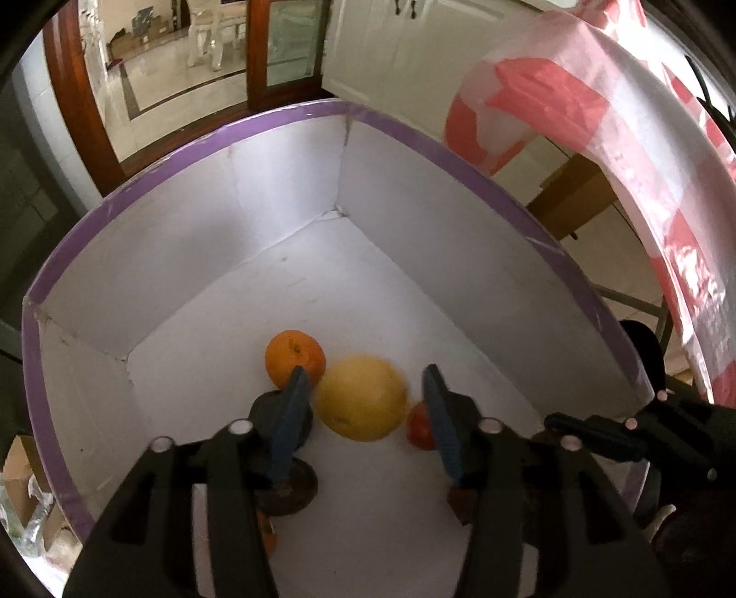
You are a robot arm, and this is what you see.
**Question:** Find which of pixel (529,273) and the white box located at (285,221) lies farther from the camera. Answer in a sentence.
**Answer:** Looking at pixel (529,273) and the white box located at (285,221), the one further back is the white box located at (285,221).

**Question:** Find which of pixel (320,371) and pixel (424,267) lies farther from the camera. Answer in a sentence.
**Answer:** Looking at pixel (320,371) and pixel (424,267), the one further back is pixel (424,267).

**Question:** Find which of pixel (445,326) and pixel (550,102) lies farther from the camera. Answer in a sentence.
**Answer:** Looking at pixel (445,326) and pixel (550,102), the one further back is pixel (445,326).

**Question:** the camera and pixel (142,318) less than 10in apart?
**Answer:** yes

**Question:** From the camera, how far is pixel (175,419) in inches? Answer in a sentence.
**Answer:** In this image, the depth of pixel (175,419) is roughly 6.1in.

